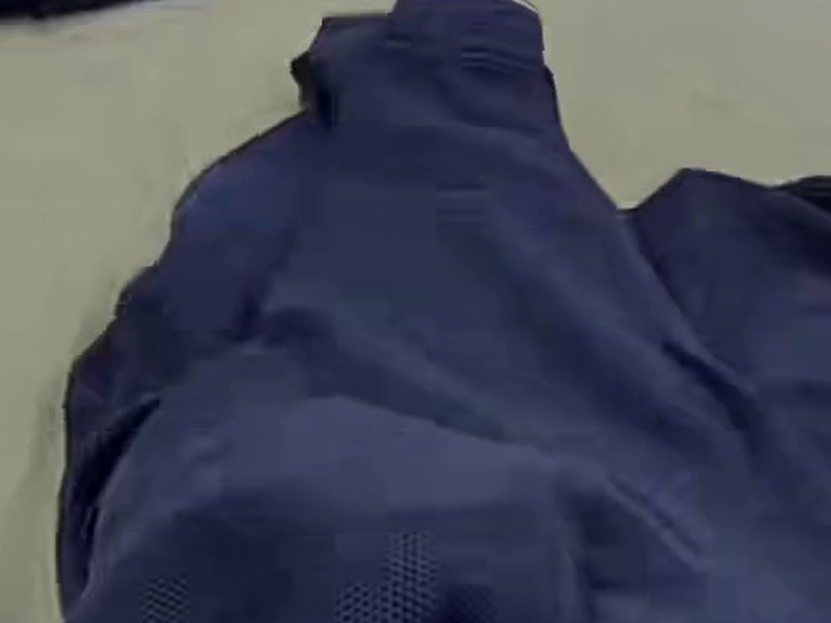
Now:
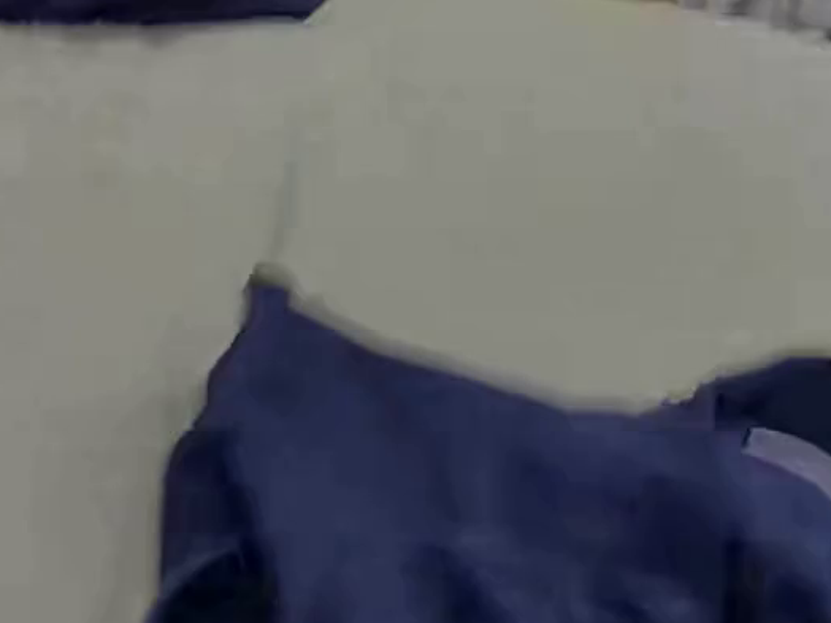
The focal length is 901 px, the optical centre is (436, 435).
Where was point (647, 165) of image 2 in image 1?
[593, 100]
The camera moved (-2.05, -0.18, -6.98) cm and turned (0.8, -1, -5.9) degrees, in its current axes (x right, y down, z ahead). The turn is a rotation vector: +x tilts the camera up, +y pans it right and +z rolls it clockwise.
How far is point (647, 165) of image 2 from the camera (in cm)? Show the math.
Match in image 1: (593, 100)
Lens distortion: too large to triangulate
Estimated depth ≈ 63.5 cm
